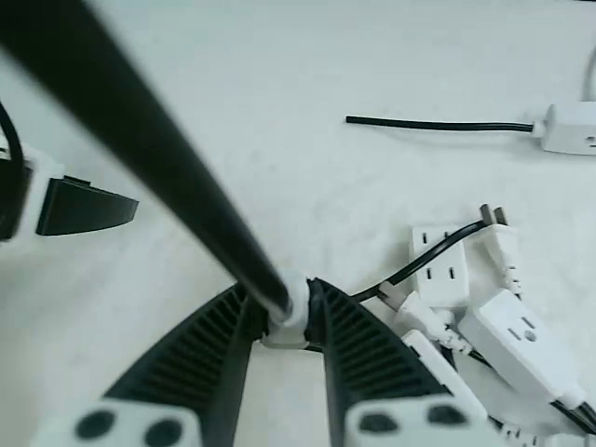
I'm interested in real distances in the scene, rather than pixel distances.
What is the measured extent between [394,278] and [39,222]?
17.6 centimetres

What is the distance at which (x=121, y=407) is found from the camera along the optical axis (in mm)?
74

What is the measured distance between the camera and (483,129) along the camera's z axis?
0.933 ft

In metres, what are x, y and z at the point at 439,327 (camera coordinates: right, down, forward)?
(0.067, 0.053, 0.216)

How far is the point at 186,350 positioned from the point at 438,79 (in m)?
0.298

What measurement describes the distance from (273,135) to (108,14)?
29.3cm

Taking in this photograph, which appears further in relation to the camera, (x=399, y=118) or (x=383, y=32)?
(x=383, y=32)

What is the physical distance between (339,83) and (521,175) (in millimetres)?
157

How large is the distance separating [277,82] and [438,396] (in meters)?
0.321

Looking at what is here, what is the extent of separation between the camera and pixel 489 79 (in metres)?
0.315

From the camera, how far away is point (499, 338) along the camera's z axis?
0.193 m

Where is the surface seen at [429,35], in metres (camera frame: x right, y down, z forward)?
(0.101, -0.157, 0.353)

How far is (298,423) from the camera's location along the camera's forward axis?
0.712ft

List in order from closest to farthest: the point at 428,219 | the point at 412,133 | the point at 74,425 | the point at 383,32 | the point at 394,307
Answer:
the point at 74,425 → the point at 394,307 → the point at 428,219 → the point at 412,133 → the point at 383,32

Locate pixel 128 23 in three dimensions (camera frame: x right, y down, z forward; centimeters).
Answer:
(-19.3, -21.4, 45.0)

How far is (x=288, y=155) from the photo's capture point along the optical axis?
1.023ft

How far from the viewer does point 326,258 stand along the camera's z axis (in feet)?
0.860

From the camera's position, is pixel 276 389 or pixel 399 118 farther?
pixel 399 118

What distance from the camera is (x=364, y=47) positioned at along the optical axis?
36.1cm

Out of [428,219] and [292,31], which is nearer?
[428,219]

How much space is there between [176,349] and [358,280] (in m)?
0.169

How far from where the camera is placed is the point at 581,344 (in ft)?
0.693

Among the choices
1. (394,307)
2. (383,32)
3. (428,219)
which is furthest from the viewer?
(383,32)
